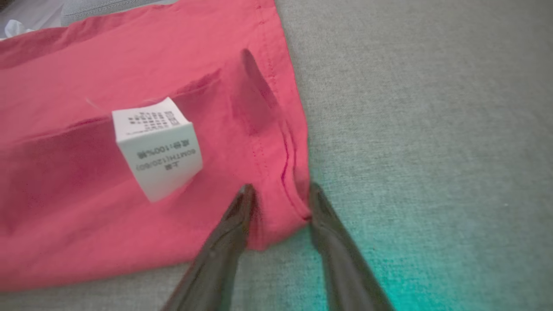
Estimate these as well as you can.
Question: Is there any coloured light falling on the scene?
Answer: Yes, a teal glow at the lower right.

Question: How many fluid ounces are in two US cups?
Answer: 16 fluid ounces

Question: Can you estimate how long the small white label located at [157, 147] is? Answer in cm.
Answer: I make the small white label located at [157, 147] about 4.1 cm.

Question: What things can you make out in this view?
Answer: A reddish-pink cloth item, a white printed tag, a grey surface and dark gripper fingers.

Question: Planning a pinch grasp on the small white label located at [157, 147]: how wide is it? Answer in cm.
Answer: Close to 2.9 cm.

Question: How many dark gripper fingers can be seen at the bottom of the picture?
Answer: Two gripper fingers can be seen.

